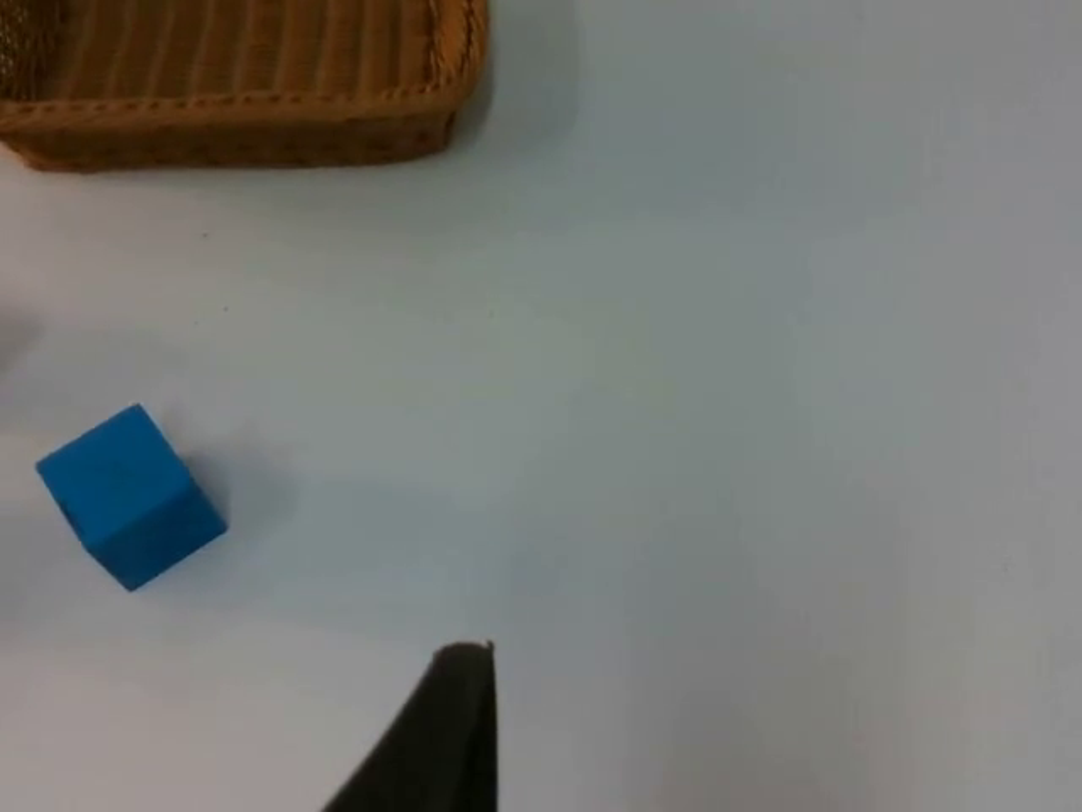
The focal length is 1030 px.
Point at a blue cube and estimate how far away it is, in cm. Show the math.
Location: (131, 494)
Edges: (88, 432), (174, 564)
Span in pixels = √((174 - 88)² + (564 - 432)²) = 158 px
Physical span ≈ 6.7 cm
Distance = focal length · physical span / span in pixels = 1030 · 6.7 / 158 = 43.7 cm
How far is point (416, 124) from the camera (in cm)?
53.4
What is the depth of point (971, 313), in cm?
51.3
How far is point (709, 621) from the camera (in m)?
0.440
